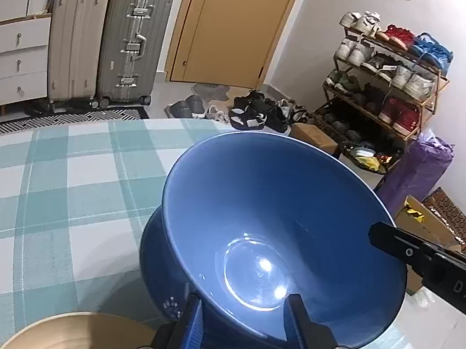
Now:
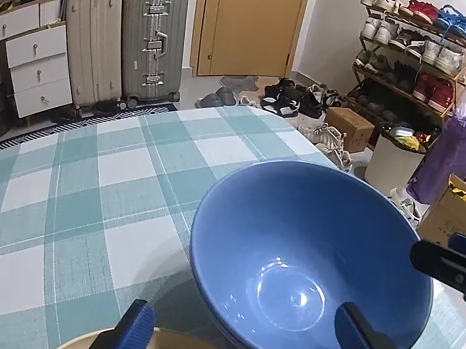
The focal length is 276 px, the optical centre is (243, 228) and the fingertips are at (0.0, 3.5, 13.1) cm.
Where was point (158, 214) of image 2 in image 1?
[118, 217]
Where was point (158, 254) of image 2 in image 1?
[115, 253]
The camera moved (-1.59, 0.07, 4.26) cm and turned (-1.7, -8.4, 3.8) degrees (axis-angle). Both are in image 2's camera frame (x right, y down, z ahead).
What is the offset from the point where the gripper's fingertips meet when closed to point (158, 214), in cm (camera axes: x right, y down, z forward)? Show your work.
Match in image 1: (118, 217)
Lens distortion: too large to triangulate
Estimated depth ≈ 36.1 cm
Right of the camera ≈ -11.4 cm
Down from the camera ≈ -1.8 cm
Offset = (right, down, depth) - fingertips = (-11.4, -1.8, 36.1) - (0.0, 3.5, 13.1) = (-11.4, -5.3, 23.0) cm
Between the fingers? no
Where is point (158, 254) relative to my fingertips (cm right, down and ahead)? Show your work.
Match in image 1: (115, 253)
Lens distortion: too large to triangulate
Estimated depth ≈ 31.9 cm
Right of the camera ≈ -10.1 cm
Down from the camera ≈ 3.2 cm
Offset = (right, down, depth) - fingertips = (-10.1, 3.2, 31.9) - (0.0, 3.5, 13.1) = (-10.1, -0.3, 18.8) cm
Between the fingers? no
